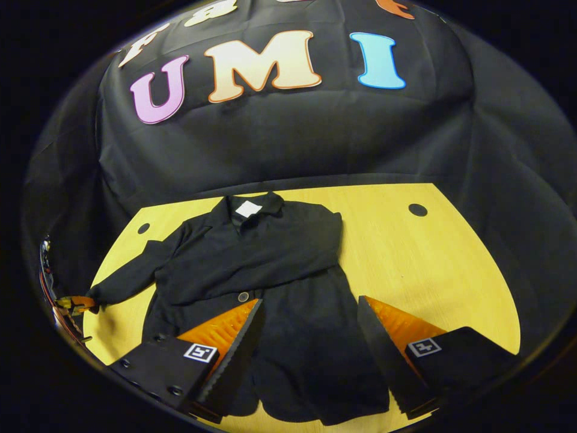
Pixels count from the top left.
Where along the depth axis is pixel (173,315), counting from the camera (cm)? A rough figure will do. Approx. 28 cm
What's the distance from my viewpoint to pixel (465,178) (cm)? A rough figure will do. Approx. 63 cm
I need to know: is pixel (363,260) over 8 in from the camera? Yes
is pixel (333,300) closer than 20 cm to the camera No
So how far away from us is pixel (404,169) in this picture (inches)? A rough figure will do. Approx. 27 in
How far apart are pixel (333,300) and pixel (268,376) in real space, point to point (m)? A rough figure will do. Approx. 0.17 m
